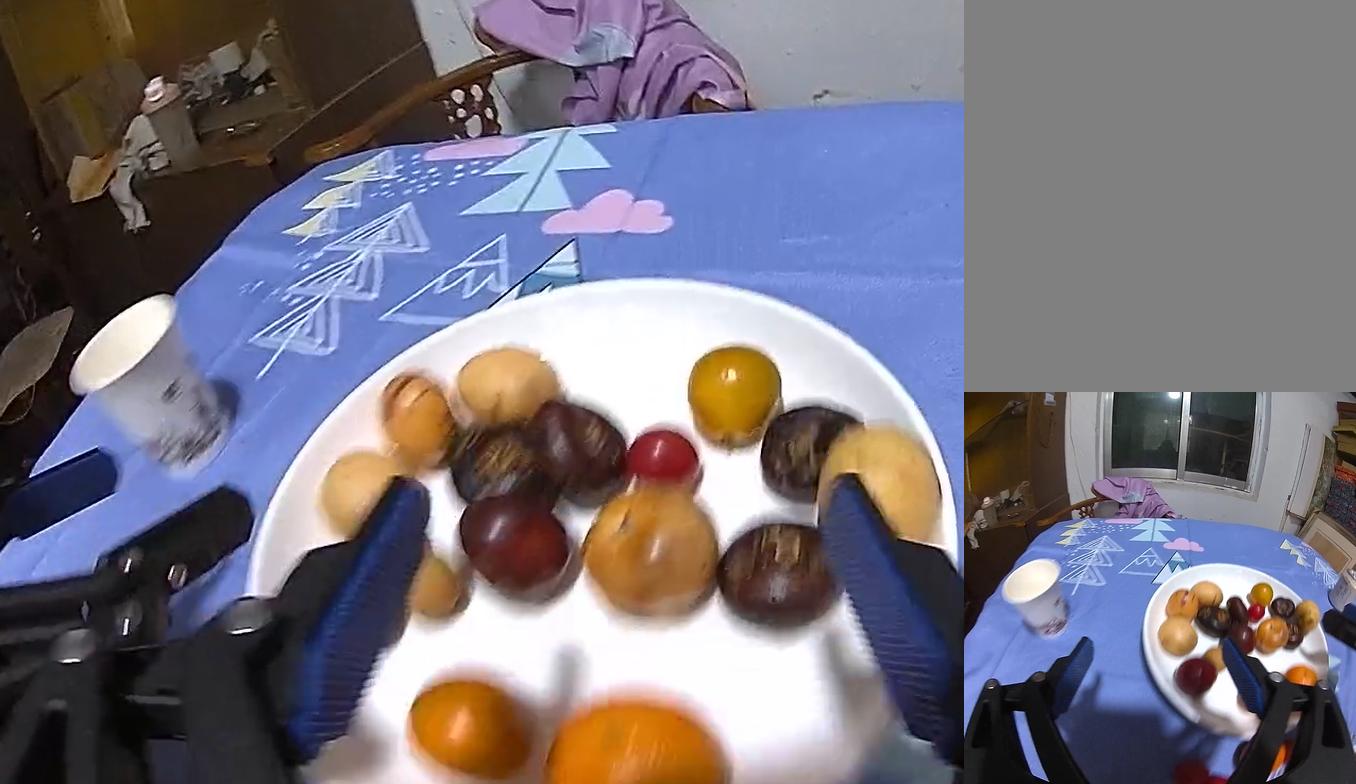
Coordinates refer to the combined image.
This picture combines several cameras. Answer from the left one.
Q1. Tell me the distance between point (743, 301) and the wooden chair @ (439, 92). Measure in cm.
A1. 93.6 centimeters

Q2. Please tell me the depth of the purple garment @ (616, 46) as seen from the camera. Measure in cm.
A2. 88.4 centimeters

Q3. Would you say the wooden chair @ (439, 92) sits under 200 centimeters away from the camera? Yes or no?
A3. yes

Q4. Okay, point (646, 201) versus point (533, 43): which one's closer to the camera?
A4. point (646, 201)

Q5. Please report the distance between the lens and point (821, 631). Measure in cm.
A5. 18.0 centimeters

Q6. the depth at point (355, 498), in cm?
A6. 25.5 centimeters

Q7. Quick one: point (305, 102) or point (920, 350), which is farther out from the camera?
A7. point (305, 102)

